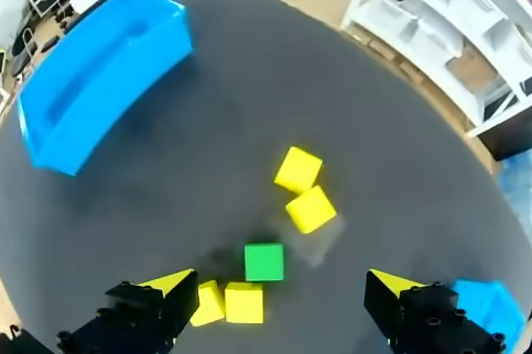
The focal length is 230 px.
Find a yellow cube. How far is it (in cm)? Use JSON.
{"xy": [296, 175], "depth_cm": 19.1}
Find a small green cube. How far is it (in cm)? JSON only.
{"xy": [262, 257], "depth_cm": 17.5}
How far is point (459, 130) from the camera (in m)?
1.131
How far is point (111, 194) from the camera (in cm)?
19.0
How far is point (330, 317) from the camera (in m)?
0.200
